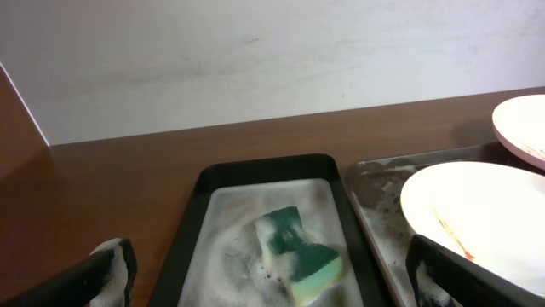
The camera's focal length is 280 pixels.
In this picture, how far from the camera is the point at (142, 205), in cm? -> about 40.7 cm
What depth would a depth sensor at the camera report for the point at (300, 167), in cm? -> about 39.7 cm
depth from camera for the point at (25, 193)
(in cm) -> about 48.1 cm
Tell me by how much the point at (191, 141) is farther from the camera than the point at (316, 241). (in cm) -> about 27.4 cm
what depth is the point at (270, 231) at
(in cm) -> about 28.7 cm
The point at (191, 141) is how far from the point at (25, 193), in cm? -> about 29.8 cm
